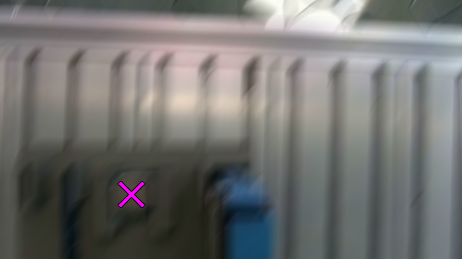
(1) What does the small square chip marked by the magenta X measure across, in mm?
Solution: 32 mm
